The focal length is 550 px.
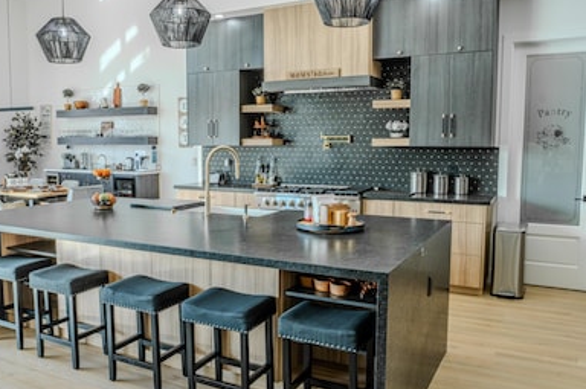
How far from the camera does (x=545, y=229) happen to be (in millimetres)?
5423

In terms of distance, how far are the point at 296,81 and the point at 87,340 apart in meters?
3.24

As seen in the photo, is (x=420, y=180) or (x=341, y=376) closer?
(x=341, y=376)

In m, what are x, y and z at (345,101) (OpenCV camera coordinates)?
(0.56, -1.01, 6.01)

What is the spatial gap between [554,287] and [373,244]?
336 centimetres

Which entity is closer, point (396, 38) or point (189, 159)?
point (396, 38)

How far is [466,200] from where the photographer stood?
5.13 m

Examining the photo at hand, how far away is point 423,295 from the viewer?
9.75ft

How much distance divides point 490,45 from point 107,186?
5.63 meters

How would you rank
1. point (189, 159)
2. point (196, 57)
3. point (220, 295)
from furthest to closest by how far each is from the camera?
point (189, 159) → point (196, 57) → point (220, 295)

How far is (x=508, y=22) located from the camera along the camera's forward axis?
17.6 ft

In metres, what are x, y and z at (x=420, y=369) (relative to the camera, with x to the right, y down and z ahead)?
(0.67, 0.94, 2.99)

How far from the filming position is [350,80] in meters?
5.43

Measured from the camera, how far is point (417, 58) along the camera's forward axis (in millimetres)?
5329

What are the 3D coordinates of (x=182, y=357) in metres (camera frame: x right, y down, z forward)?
(-0.67, 0.98, 3.24)

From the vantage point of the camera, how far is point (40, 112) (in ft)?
29.7

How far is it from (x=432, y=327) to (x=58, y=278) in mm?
2267

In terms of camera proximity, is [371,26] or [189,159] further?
[189,159]

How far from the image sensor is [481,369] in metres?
3.51

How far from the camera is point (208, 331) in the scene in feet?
10.7

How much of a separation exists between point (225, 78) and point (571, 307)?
13.5 ft

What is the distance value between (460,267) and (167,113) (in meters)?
4.84

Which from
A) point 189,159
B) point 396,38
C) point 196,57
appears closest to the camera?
point 396,38
